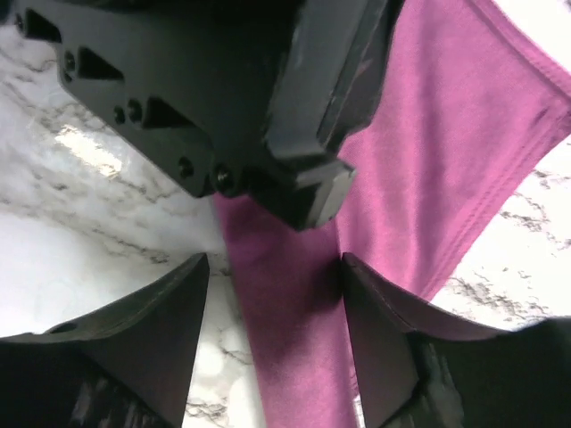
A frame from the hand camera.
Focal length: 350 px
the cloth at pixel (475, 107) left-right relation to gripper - right
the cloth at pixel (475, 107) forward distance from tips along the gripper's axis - 5.8 cm
